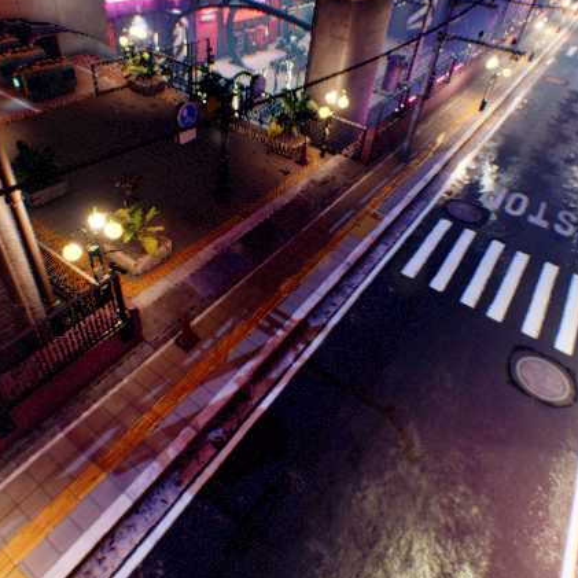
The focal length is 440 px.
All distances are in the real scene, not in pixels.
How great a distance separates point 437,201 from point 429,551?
10.2 meters

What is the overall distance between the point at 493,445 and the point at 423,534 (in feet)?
7.33

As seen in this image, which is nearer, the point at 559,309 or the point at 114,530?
the point at 114,530

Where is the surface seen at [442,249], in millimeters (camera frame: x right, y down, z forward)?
(4271, -1159, 12348)

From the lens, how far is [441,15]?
155ft

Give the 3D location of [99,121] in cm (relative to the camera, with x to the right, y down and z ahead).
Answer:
(-665, -590, 1473)

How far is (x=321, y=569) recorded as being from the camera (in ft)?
21.9

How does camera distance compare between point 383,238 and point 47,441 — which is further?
point 383,238

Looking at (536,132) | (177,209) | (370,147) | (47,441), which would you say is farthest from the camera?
(536,132)

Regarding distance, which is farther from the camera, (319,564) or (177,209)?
(177,209)

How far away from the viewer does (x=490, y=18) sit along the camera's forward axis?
106ft

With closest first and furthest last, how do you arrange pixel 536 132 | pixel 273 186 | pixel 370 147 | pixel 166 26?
1. pixel 273 186
2. pixel 370 147
3. pixel 536 132
4. pixel 166 26

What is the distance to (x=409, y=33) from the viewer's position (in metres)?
49.3

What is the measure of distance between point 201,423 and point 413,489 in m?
3.70

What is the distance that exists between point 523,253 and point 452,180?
3.89 meters

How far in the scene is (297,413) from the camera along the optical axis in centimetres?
831

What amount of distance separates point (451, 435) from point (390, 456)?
1285 mm

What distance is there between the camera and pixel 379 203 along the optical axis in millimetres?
13228

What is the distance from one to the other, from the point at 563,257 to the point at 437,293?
14.9 feet

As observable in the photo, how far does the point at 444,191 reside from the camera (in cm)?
1461

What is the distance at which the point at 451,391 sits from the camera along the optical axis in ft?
29.7

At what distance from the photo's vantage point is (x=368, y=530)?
7.11 metres

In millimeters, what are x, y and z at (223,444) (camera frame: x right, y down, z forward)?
(-1142, 2621, 7748)
